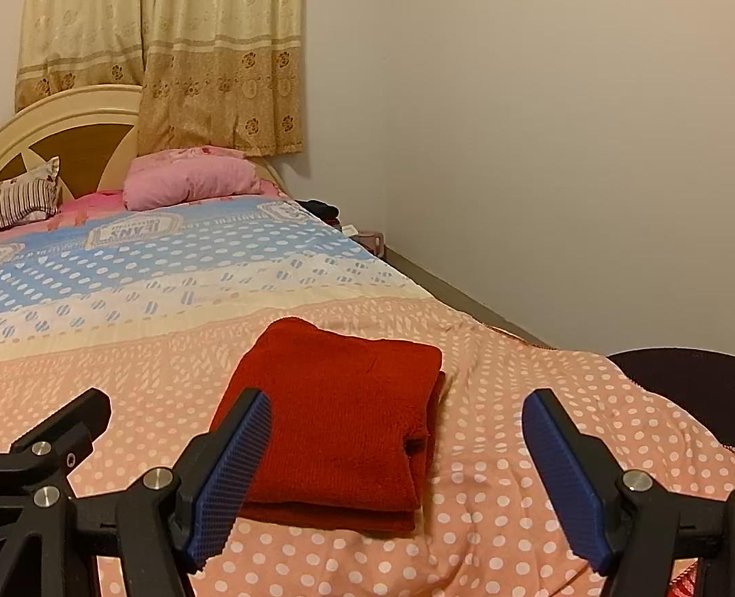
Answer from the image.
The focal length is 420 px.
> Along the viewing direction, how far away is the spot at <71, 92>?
1391 millimeters
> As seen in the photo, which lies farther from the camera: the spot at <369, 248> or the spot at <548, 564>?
the spot at <369, 248>
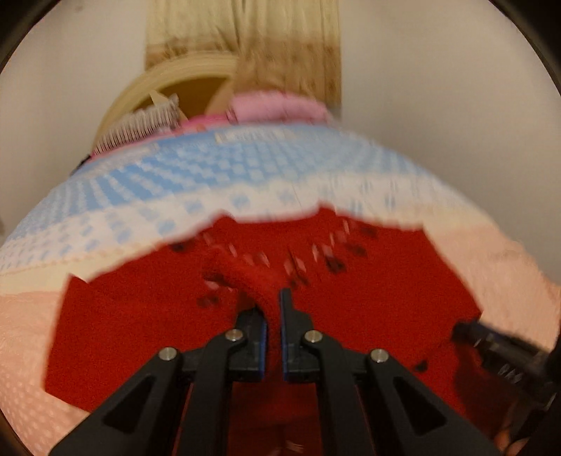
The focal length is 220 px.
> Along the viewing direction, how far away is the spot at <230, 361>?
66 millimeters
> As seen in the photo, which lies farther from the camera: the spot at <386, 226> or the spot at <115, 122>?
the spot at <115, 122>
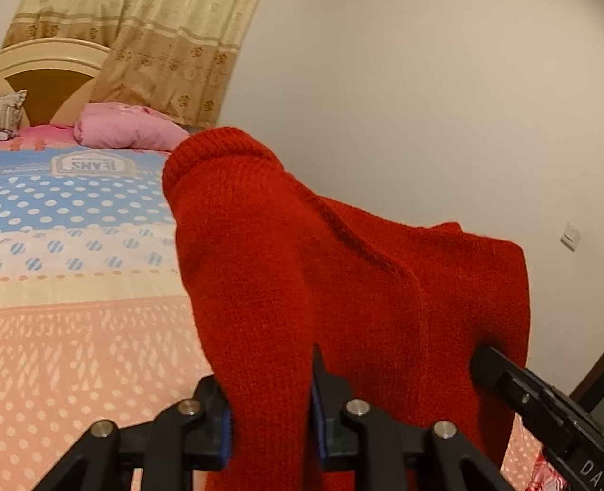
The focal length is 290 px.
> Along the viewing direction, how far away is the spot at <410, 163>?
1365 millimeters
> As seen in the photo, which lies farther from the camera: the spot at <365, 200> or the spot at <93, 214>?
the spot at <365, 200>
